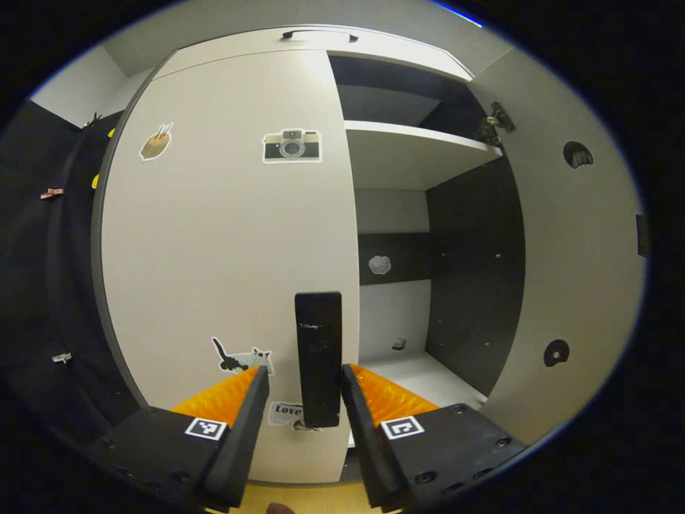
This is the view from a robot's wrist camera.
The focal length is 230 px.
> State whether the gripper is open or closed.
Open
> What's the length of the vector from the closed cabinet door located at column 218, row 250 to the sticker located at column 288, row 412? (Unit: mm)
198 mm
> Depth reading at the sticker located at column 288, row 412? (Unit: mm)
183 mm
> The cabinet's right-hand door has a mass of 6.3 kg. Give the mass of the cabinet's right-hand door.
6.3 kg
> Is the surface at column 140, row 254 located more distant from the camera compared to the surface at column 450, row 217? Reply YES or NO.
NO
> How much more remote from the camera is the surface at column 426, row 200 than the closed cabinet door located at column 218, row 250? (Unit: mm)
366 mm
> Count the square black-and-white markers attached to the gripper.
Two markers
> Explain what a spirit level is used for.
A spirit level is used to check whether a surface is perfectly horizontal or vertical.
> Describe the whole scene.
A gripper with orange parts faces a pale cabinet decorated with stickers, including one of a camera. The right-hand door is swung open, showing dark and white interior panels and a shelf, while the left-hand door is shut. Dark fabric with a few small clips hangs at the far left.
